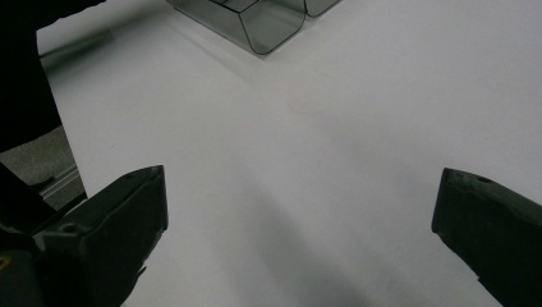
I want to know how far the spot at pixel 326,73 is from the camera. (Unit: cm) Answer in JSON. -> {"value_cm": 20.3}
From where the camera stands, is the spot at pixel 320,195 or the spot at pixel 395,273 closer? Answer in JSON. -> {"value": "spot at pixel 395,273"}
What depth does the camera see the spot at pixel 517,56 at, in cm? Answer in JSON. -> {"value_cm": 16.6}
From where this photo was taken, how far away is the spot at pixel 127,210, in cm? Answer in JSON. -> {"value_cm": 6.8}
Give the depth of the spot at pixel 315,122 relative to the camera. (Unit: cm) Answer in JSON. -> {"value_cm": 18.2}
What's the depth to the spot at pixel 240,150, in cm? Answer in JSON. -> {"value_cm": 18.6}
